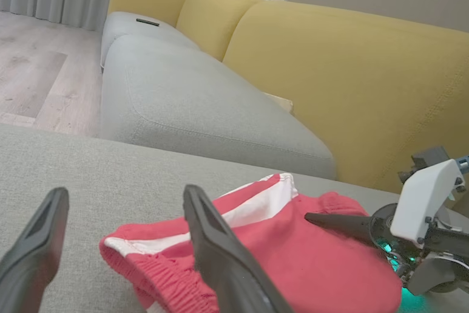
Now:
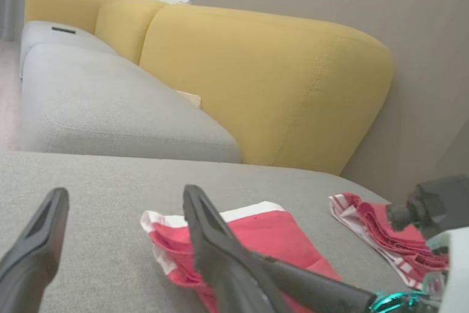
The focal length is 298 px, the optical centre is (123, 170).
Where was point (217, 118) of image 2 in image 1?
[310, 127]
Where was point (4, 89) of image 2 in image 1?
[84, 77]
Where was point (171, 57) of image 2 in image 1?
[261, 57]
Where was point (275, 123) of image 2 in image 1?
[383, 140]
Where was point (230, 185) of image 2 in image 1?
hidden
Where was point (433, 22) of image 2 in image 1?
out of view
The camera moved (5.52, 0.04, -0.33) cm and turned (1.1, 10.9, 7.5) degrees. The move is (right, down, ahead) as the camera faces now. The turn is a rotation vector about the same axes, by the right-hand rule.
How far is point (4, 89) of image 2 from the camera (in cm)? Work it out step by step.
Match in image 1: (84, 77)
Lens distortion: small
Corrected for the turn = (84, 77) rotated by (-1.1, -10.9, -7.5) degrees = (12, 89)
Disparity in x = 12 - 4 = 8 px, too small to triangulate
Depth ≈ 182.0 cm
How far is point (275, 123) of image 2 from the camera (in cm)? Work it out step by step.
Match in image 1: (383, 140)
Lens distortion: too large to triangulate
Depth ≈ 77.9 cm
